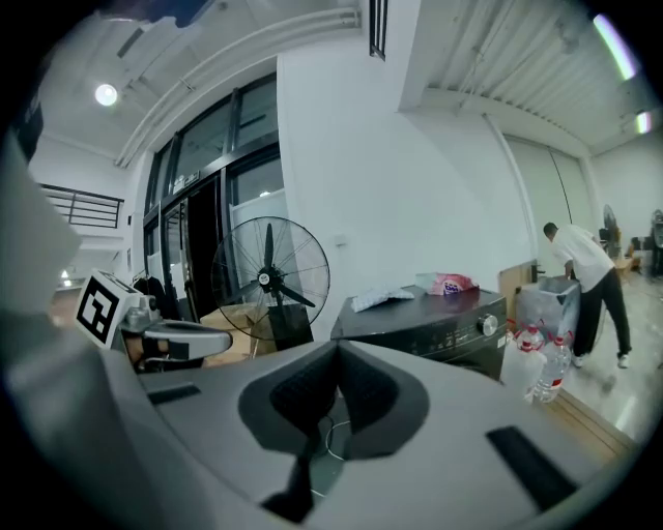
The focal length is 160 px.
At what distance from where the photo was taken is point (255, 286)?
36.86 inches

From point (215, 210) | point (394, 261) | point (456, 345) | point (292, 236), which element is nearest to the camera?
point (456, 345)

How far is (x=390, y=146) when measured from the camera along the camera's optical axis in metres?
1.12

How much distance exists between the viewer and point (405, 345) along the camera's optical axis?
0.39 metres

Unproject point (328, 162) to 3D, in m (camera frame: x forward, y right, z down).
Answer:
(1.194, -0.053, -0.864)

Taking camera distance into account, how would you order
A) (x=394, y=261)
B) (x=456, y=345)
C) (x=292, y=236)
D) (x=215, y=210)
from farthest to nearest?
(x=215, y=210) > (x=394, y=261) > (x=292, y=236) > (x=456, y=345)

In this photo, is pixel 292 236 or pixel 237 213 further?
pixel 237 213

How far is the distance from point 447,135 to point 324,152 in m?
1.20

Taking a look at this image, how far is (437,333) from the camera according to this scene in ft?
1.24

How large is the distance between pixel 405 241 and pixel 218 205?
7.173 ft

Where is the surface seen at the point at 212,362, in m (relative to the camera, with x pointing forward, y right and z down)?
(0.955, -0.996, 0.811)

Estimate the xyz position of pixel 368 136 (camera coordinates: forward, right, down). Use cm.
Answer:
(114.3, 29.2, -112.6)

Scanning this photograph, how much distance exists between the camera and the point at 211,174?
1.66 meters

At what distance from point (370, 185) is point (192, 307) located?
2.75 metres

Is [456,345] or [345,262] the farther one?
[345,262]

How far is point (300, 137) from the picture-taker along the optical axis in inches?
47.99

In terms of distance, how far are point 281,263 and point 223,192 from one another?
60.63 inches

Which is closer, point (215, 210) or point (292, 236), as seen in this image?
point (292, 236)

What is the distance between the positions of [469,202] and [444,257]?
554 millimetres

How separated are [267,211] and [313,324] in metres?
1.31

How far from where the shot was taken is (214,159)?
1.76 metres

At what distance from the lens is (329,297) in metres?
1.23

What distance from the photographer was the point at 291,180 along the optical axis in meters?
1.24
